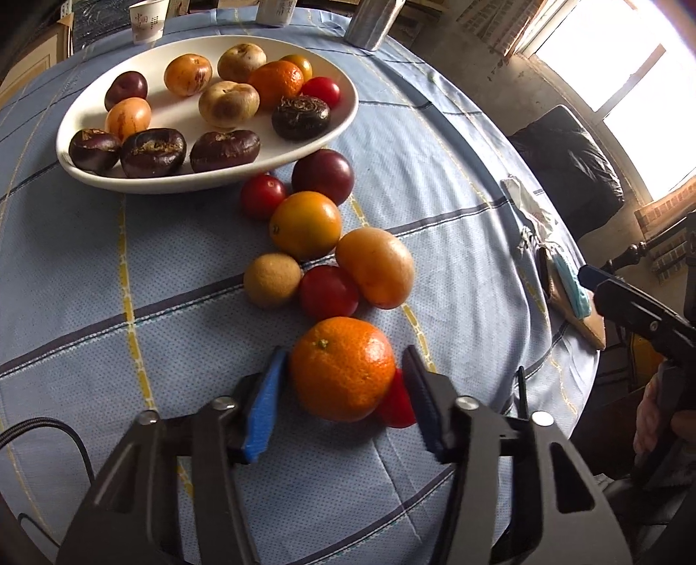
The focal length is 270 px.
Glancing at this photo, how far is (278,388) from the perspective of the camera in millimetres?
100

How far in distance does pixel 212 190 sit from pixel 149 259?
0.196ft

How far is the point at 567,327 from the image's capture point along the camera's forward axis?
227mm

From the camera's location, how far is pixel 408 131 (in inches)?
9.83

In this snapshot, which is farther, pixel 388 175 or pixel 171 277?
pixel 388 175

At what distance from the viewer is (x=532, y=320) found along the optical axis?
206mm

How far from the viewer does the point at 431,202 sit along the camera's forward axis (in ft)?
0.702

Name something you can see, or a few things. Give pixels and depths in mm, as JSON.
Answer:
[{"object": "small red tomato", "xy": [393, 406], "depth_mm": 116}, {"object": "large orange", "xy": [342, 369], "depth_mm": 98}, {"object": "white plate", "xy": [343, 117], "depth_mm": 165}]

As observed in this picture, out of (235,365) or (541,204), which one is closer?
(235,365)

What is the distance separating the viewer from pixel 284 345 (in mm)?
133

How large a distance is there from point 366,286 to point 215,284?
7.9 cm

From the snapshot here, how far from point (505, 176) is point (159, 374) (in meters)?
0.422

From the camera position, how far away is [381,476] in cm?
12.2

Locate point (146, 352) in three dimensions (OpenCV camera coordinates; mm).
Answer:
(-100, 33, 105)

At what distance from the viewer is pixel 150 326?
0.111 meters

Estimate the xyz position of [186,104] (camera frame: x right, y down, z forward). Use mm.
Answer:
(-132, -154, 157)

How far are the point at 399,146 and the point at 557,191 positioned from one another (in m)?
0.993

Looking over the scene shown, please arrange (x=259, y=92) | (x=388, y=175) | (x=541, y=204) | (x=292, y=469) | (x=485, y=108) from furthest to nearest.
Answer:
(x=485, y=108) > (x=541, y=204) > (x=388, y=175) > (x=259, y=92) > (x=292, y=469)
